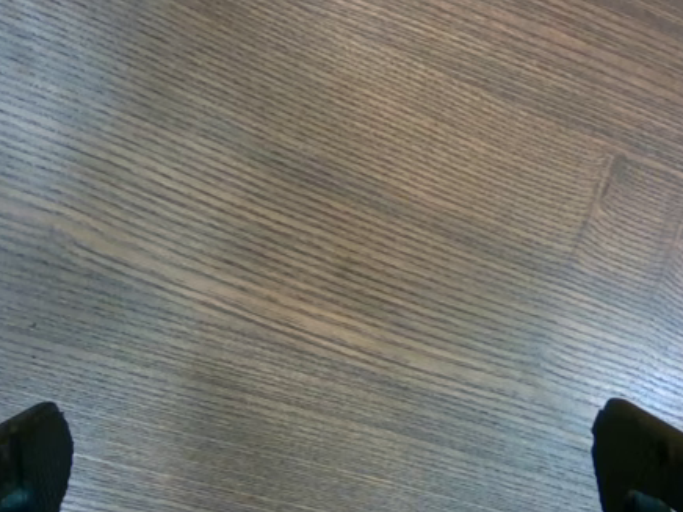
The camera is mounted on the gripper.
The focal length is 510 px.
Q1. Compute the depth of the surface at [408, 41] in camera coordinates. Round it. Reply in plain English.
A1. The camera sees the surface at [408, 41] at a depth of 17 centimetres.

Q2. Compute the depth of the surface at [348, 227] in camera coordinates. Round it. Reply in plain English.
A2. The camera sees the surface at [348, 227] at a depth of 17 centimetres.

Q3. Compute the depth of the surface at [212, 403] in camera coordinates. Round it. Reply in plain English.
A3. The camera sees the surface at [212, 403] at a depth of 16 centimetres.

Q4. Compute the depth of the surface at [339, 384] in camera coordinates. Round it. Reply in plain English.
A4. The camera sees the surface at [339, 384] at a depth of 17 centimetres.

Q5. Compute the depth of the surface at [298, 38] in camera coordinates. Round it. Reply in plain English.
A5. The camera sees the surface at [298, 38] at a depth of 16 centimetres.

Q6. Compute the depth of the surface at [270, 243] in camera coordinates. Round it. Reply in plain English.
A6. The camera sees the surface at [270, 243] at a depth of 16 centimetres.

